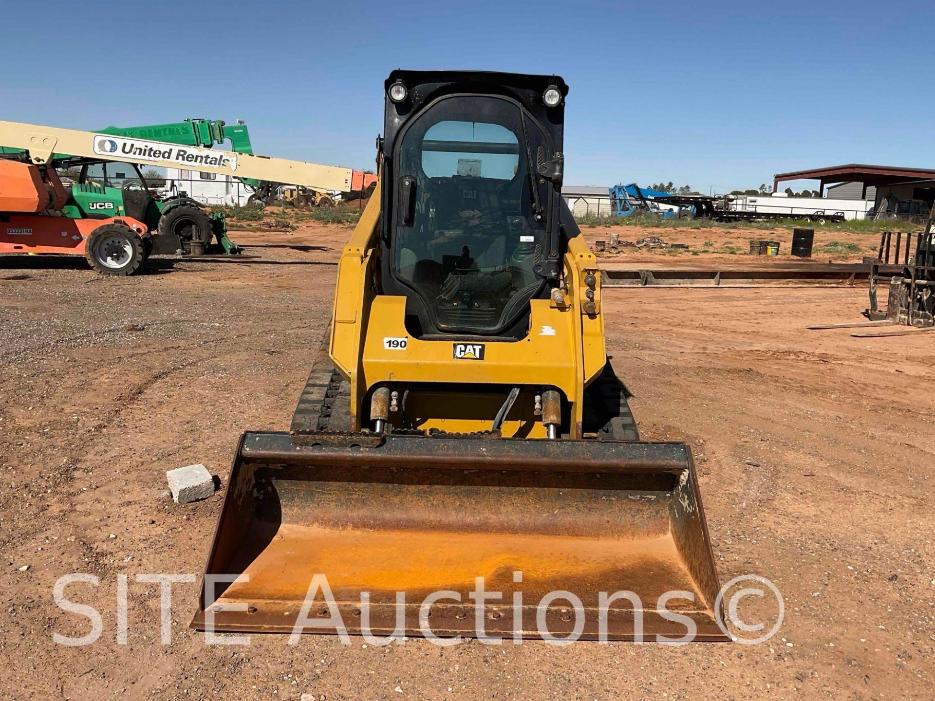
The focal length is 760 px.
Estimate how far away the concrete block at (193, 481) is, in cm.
491.8
